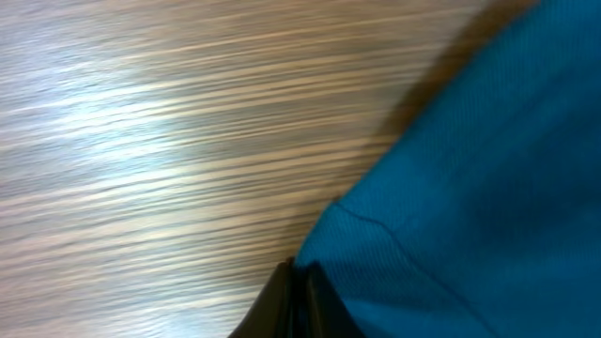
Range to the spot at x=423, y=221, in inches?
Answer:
I'd estimate 3.7 in.
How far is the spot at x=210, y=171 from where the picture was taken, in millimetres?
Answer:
Somewhere near 92 mm.
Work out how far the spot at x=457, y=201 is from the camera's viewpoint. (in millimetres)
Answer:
Close to 94 mm.
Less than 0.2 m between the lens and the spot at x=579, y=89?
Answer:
Yep
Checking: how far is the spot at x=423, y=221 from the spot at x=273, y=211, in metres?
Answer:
About 0.047 m apart.
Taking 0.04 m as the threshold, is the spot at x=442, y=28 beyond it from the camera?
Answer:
Yep
